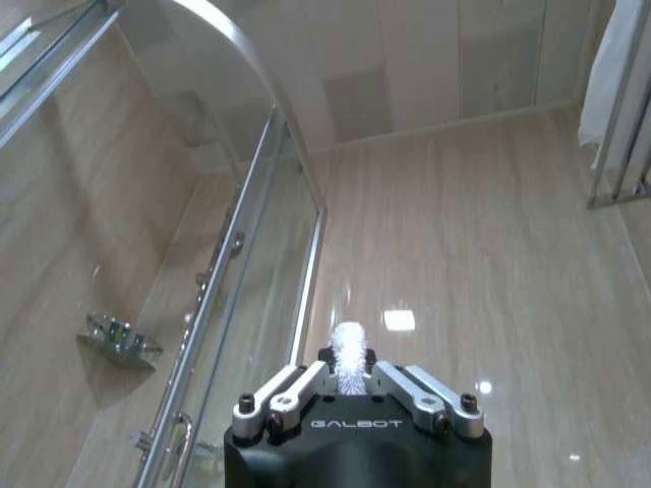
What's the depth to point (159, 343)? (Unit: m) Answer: Somewhere near 1.451 m.
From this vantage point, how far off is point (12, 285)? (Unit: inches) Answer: Point (12, 285) sits about 44.3 in away.
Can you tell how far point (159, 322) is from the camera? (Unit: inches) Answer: 59.6 in or so.
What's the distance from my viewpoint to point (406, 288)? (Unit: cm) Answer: 122.4 cm or so.
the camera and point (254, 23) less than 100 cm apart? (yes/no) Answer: no
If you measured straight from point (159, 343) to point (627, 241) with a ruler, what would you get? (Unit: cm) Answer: Somewhere around 179.3 cm.
